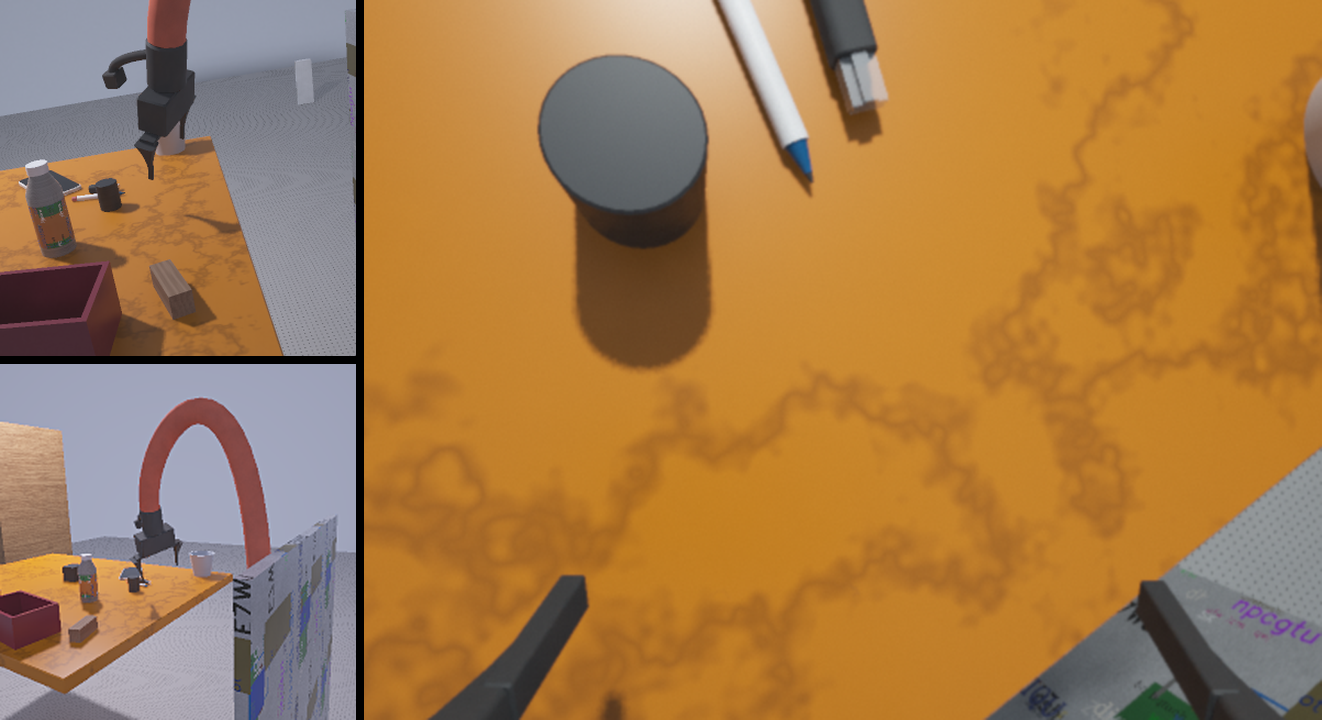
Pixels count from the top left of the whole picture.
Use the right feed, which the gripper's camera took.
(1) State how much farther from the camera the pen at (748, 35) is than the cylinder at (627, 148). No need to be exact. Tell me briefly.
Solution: The pen at (748, 35) is 43 mm farther back.
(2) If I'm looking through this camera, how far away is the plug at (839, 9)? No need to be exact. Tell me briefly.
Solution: It's about 191 mm away.
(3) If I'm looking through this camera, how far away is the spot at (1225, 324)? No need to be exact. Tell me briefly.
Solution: Around 236 mm.
